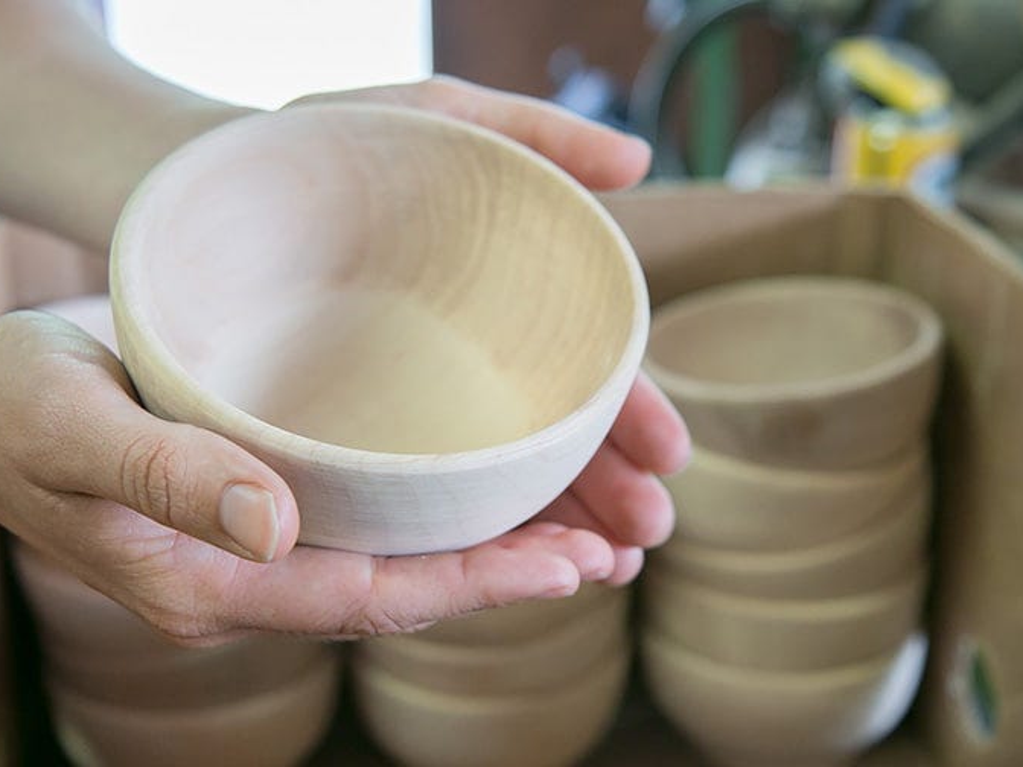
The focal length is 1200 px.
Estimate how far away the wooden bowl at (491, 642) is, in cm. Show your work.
Edges: (357, 665), (628, 597)
Physical span ≈ 13.2 cm
Apparent span = √((628 - 357)² + (665 - 597)²) = 279 px
Depth = focal length × physical span / apparent span = 1200 × 13.2 / 279 = 56.8 cm
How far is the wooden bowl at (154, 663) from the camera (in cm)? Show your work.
Edges: (14, 554), (335, 653)
Physical span ≈ 15.1 cm
Apparent span = √((335 - 14)² + (653 - 554)²) = 336 px
Depth = focal length × physical span / apparent span = 1200 × 15.1 / 336 = 53.9 cm
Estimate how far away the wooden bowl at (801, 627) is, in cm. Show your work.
Edges: (643, 619), (919, 625)
Physical span ≈ 13.5 cm
Apparent span = √((919 - 643)² + (625 - 619)²) = 276 px
Depth = focal length × physical span / apparent span = 1200 × 13.5 / 276 = 58.7 cm
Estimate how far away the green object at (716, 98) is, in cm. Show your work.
Edges: (720, 19), (718, 177)
Physical span ≈ 17.8 cm
Apparent span = √((720 - 718)² + (177 - 19)²) = 158 px
Depth = focal length × physical span / apparent span = 1200 × 17.8 / 158 = 135.2 cm
